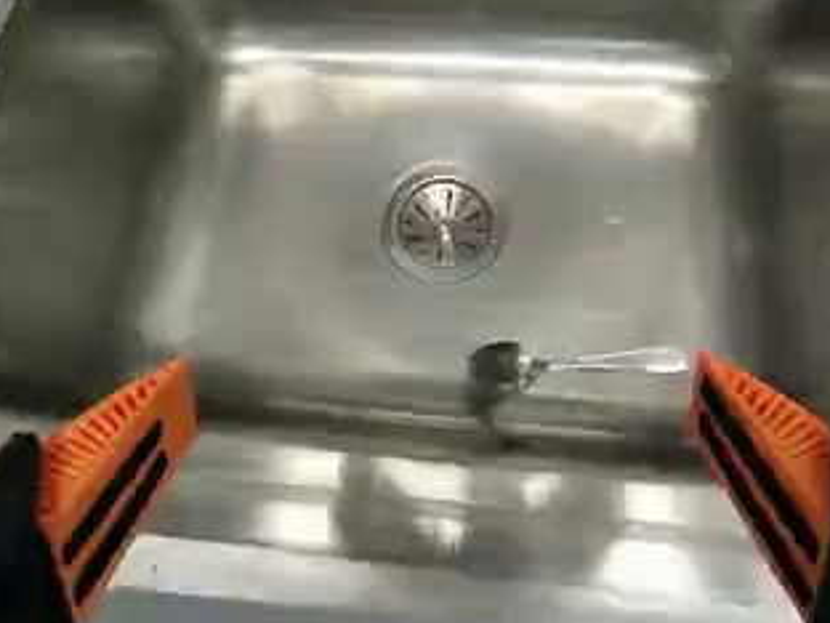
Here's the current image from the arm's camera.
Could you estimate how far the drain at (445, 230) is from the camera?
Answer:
57 centimeters.
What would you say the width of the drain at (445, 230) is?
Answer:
11 centimeters.
